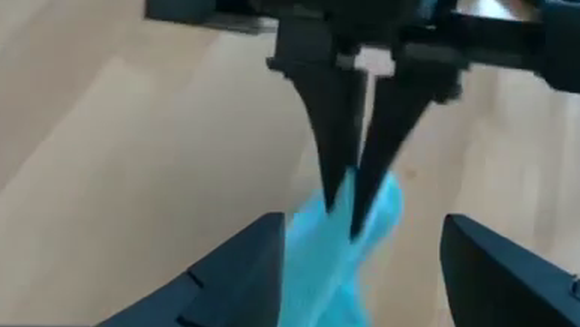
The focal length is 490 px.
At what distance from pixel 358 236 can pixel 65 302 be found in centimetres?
15.8

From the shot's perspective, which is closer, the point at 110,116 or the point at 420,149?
the point at 110,116

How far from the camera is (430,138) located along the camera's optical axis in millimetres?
414

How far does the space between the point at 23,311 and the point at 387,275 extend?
0.226 m

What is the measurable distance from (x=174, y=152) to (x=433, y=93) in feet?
0.614

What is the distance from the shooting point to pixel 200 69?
0.336 metres

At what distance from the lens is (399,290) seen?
0.351 m

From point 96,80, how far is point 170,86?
4.4 cm

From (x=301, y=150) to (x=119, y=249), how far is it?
140 mm

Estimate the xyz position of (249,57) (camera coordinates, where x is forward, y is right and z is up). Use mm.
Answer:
(358, -29, 78)

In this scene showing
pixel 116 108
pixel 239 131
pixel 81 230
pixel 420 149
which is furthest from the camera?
pixel 420 149

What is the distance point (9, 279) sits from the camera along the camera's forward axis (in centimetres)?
25.2

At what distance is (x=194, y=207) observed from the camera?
304mm

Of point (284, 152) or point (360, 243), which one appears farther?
point (284, 152)

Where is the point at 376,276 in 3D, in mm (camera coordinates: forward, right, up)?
(345, 63, -81)

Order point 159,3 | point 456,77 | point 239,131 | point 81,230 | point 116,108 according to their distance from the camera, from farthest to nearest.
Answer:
1. point 239,131
2. point 116,108
3. point 81,230
4. point 159,3
5. point 456,77

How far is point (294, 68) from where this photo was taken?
19.0 centimetres

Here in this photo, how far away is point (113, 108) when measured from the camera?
302mm

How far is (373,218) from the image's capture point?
0.711 ft

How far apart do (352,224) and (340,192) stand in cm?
1.5

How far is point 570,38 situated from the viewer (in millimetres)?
146

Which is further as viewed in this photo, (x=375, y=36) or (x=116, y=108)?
(x=116, y=108)

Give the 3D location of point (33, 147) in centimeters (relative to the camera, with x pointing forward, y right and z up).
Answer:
(27.6, -14.1, 0.9)
